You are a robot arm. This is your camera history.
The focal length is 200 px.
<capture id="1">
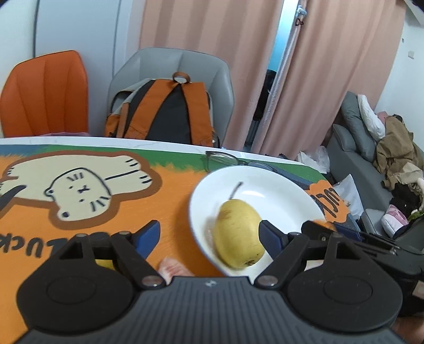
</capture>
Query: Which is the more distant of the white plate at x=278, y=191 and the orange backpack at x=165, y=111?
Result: The orange backpack is the farther one.
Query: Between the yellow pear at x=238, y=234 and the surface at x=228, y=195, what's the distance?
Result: Around 101 millimeters.
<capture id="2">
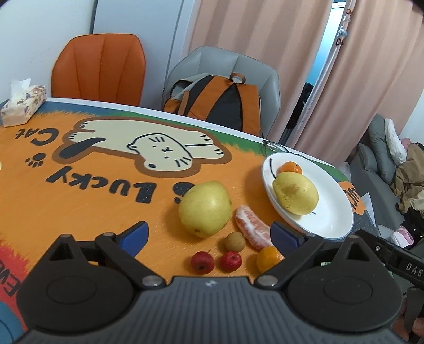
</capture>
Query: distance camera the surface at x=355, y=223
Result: About 343 millimeters from the camera.
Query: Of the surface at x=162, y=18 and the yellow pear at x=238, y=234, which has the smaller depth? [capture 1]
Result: The yellow pear at x=238, y=234, it seems.
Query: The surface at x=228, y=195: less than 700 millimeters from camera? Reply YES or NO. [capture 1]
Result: YES.
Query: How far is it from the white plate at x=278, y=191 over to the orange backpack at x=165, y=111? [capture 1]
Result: I'd say 431 millimeters.
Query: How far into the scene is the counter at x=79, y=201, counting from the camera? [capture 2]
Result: It's about 227 millimeters away.
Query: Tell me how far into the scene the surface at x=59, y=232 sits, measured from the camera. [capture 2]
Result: 184 millimeters, roughly.
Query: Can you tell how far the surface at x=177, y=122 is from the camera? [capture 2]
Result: Around 443 millimeters.
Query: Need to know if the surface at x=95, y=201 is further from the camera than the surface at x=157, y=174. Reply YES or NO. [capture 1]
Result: NO.
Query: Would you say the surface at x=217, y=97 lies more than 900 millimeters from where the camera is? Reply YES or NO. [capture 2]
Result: NO.
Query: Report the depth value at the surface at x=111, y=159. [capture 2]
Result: Approximately 301 millimeters.
